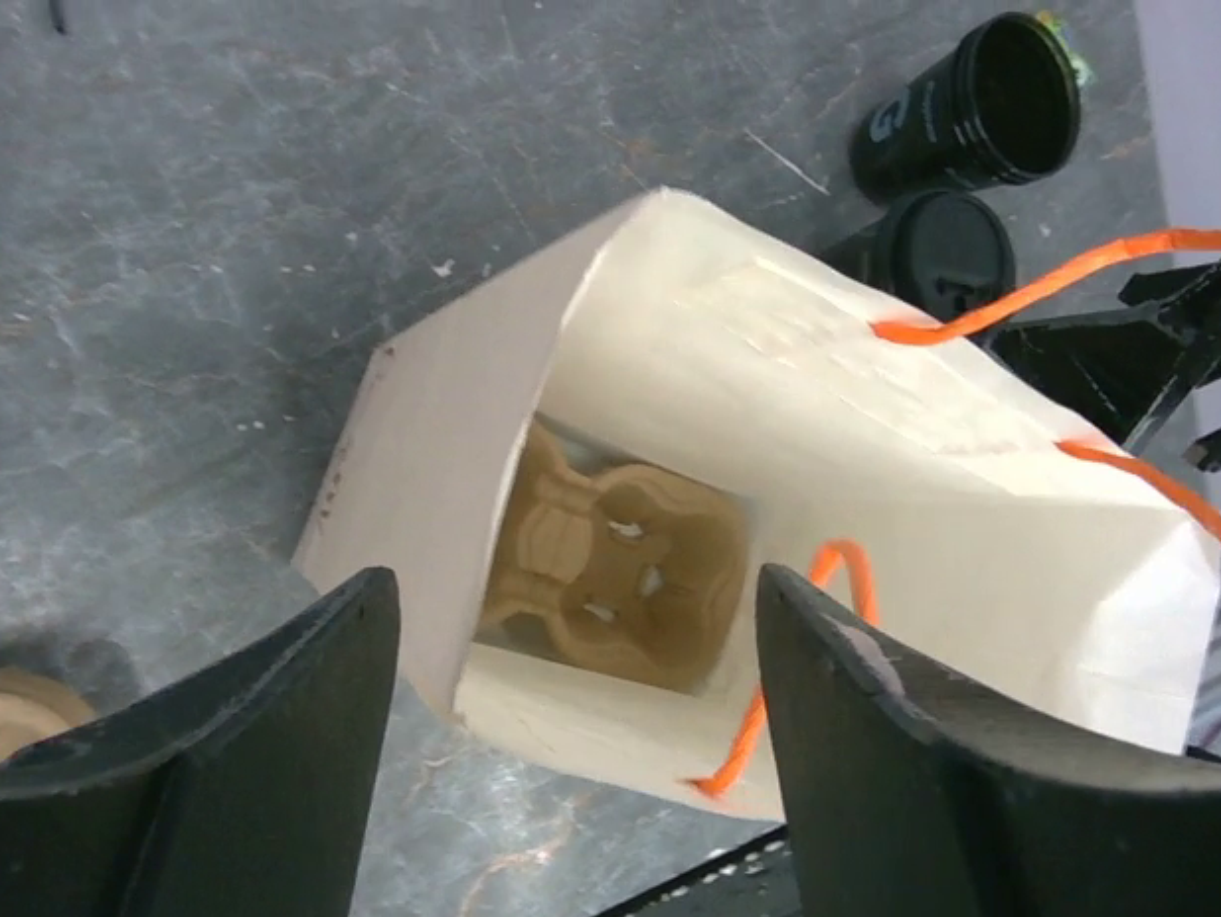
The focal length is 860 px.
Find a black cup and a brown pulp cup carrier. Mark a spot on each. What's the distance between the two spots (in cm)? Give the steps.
Black cup: at (975, 129), depth ~ 44.2 cm
Brown pulp cup carrier: at (621, 544), depth ~ 45.4 cm
Offset across the image ~ 28.5 cm
Depth offset = 45.4 - 44.2 = 1.2 cm
Straight-line distance = sqrt(offset across the image**2 + depth offset**2) = sqrt(28.5**2 + 1.2**2) = 28.5 cm
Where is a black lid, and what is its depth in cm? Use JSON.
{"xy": [945, 248], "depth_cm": 43.6}
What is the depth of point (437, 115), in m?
0.428
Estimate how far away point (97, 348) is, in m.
0.365
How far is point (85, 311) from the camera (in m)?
0.363
